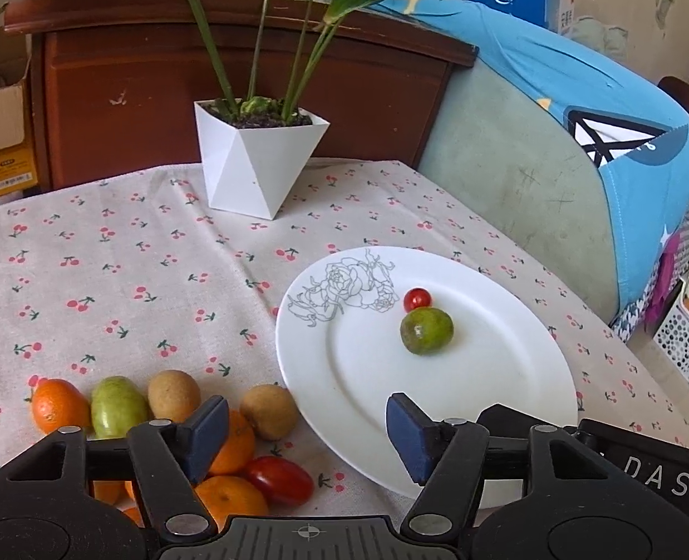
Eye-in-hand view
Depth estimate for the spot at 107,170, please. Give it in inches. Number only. 12.6
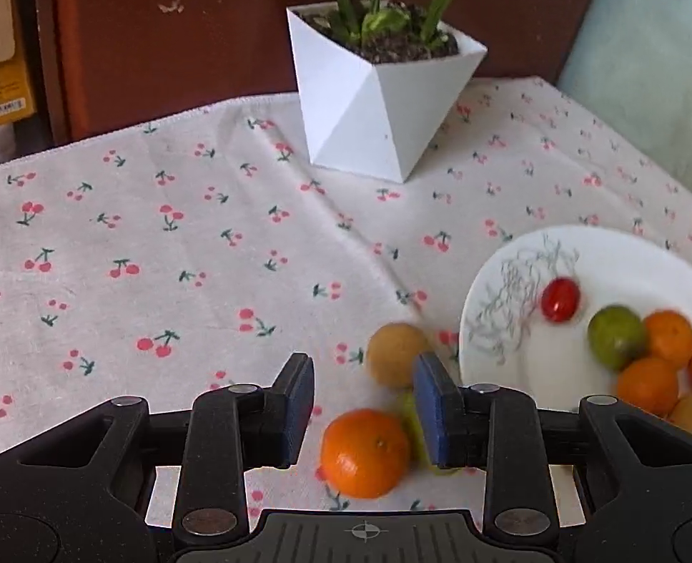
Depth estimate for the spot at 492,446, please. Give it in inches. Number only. 3.3
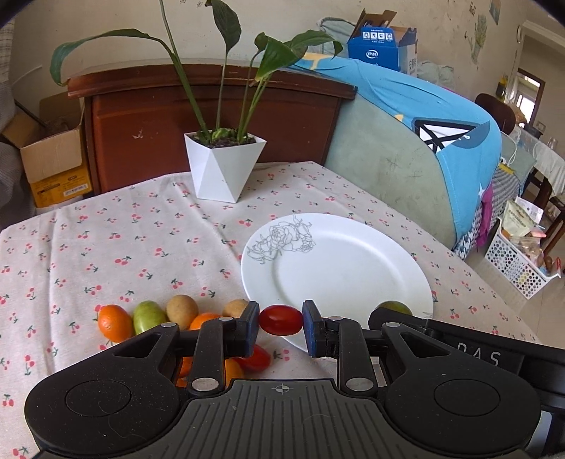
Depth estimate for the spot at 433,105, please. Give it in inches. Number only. 13.5
